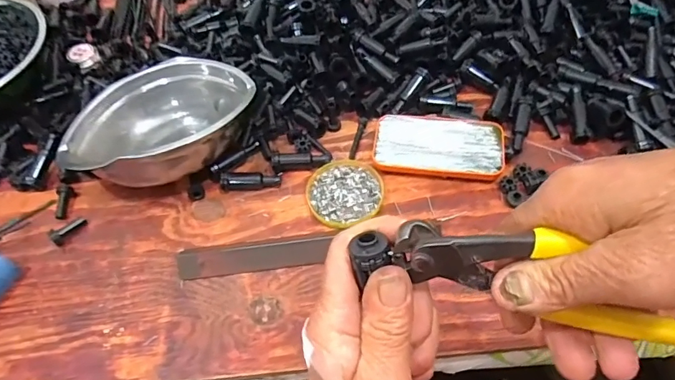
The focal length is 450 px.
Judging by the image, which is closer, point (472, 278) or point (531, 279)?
point (531, 279)

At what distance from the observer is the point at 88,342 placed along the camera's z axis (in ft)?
1.422

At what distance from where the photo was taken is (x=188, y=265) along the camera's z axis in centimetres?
45.7

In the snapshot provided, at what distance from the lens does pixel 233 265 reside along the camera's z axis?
1.516 feet

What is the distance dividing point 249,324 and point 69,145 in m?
0.302

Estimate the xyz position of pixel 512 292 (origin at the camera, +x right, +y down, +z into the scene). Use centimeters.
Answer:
(7.6, 4.5, 19.4)

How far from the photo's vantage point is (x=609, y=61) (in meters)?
0.563

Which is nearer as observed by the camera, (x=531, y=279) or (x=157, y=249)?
(x=531, y=279)

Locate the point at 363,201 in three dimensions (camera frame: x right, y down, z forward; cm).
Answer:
(2.8, 1.3, 49.5)

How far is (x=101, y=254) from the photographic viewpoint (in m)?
0.484

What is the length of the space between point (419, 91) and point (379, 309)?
0.401 m

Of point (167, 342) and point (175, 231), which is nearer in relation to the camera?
point (167, 342)

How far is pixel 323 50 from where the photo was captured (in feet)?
1.950

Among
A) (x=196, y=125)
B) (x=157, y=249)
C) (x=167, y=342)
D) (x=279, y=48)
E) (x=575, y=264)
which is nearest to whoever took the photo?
(x=575, y=264)

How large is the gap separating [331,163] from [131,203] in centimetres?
23.4

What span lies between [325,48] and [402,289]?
0.456 meters

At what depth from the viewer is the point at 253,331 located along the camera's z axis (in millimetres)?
428

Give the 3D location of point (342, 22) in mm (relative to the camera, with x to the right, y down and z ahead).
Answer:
(7, -233, 627)

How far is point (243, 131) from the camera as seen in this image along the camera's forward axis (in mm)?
558

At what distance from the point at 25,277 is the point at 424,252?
46.4cm

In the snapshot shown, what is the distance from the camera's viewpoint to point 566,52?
586 mm

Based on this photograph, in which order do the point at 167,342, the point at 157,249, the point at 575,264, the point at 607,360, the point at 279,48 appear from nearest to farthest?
the point at 575,264 < the point at 607,360 < the point at 167,342 < the point at 157,249 < the point at 279,48

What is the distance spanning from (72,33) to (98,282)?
0.436 meters
